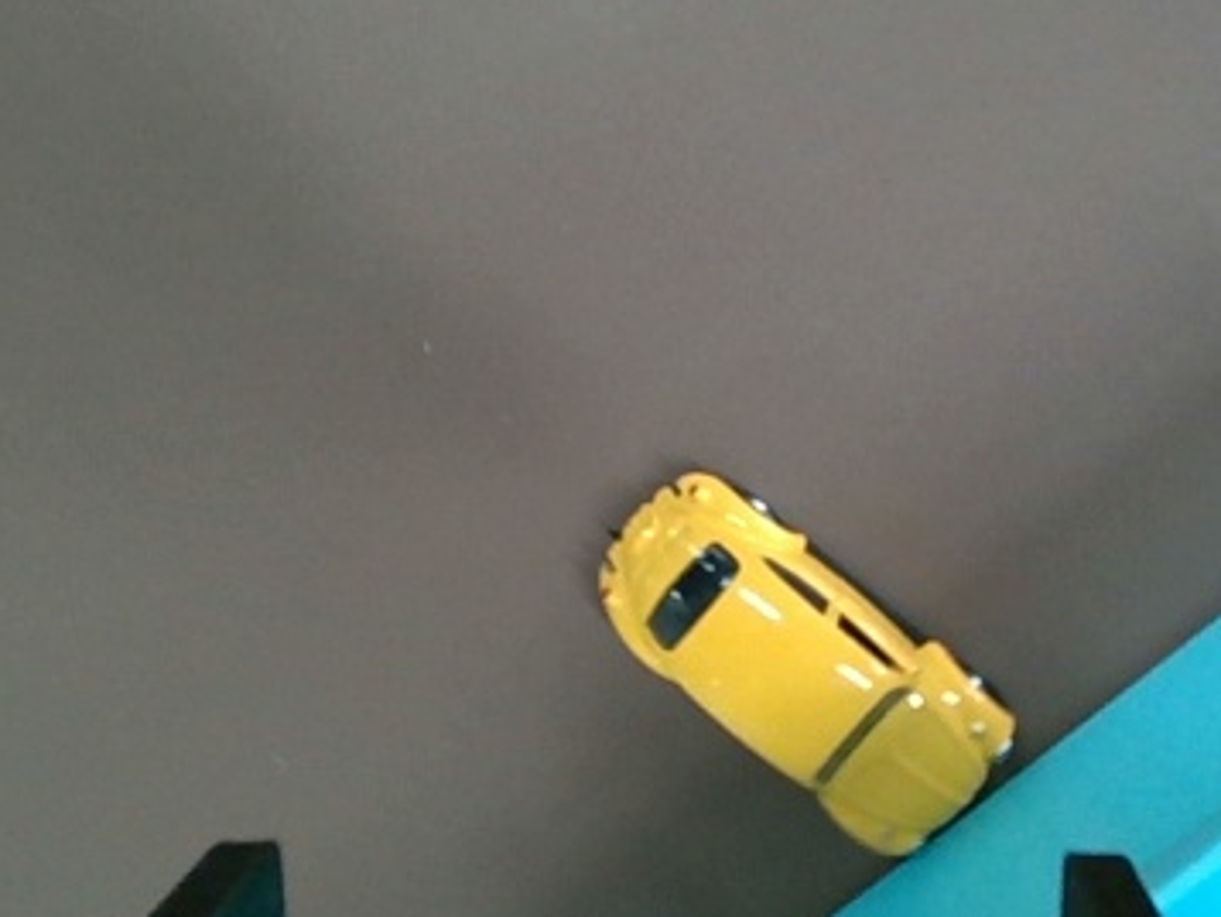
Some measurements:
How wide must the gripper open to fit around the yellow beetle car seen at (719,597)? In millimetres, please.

44

